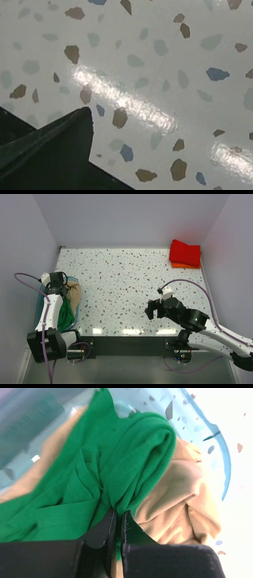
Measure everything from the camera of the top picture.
### I want to know how far the spot at pixel (65,13) is from the camera. Tell me briefly.
Maybe 37.3 cm.

### Less than 20 cm from the camera: is that where the spot at pixel (228,141) is?
no

### Where along the depth axis is the spot at pixel (144,104), counting from the camera? Tell me briefly.
That's 33.8 cm.

### How much distance separates the camera from the spot at pixel (166,112)? Tell me briefly.
Somewhere near 33.0 cm.

### Give the depth of the spot at pixel (189,169) relative to the camera. Tell me briefly.
Estimated at 32.0 cm.

### Give the depth of the spot at pixel (115,100) relative to the camera. Tell me briefly.
About 35.0 cm from the camera.

### The spot at pixel (115,100) from the spot at pixel (189,169), distance? Tell me briefly.
~9.0 cm

### If I'm looking through this camera, how far away is the spot at pixel (239,87)? Tell me briefly.
30.3 cm.

